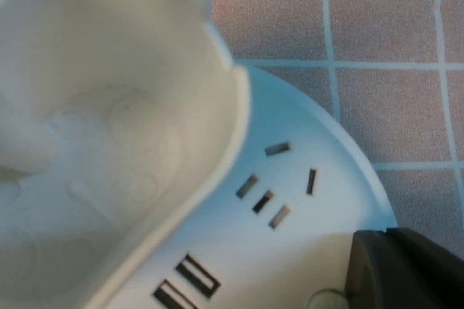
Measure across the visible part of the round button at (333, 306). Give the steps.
True size ~ 1.1 cm
Edges: (308, 306), (348, 306)
Apparent size = 348 - 308 = 40 px
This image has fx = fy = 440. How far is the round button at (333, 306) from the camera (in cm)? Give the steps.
Distance = focal length * true size / apparent size = 440 * 1.1 / 40 = 12.1 cm
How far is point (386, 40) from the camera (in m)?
0.16
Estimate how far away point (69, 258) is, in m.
0.11
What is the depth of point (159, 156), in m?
0.11
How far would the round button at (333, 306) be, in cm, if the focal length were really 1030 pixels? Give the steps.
Distance = focal length * true size / apparent size = 1030 * 1.1 / 40 = 28.3 cm
